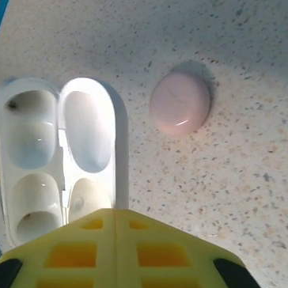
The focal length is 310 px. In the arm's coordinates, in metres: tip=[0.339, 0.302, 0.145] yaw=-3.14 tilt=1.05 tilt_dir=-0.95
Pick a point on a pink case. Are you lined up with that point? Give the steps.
Pink case: pixel (179, 103)
Going straight down, the gripper lands at: (276, 217)
Gap right in the picture ≈ -0.046 m
Gap up in the picture ≈ 0.078 m
Picture right, in the arm's axes = (cos(yaw), sin(yaw)) = (cos(-3.14), sin(-3.14)) = (-1.000, -0.002)
Picture up, in the arm's axes = (-sin(yaw), cos(yaw)) = (0.002, -1.000)
Move = gap right × picture right + gap up × picture up = -0.046 × (-1.000, -0.002) + 0.078 × (0.002, -1.000) = (0.046, -0.078) m
Target = tip + move = (0.339, 0.302) + (0.046, -0.078) = (0.385, 0.224) m
Length of the move = √(0.046² + (-0.078)²) = 0.091 m
Lined up (within 0.02 m)? 0.091 ≥ 0.02, so no
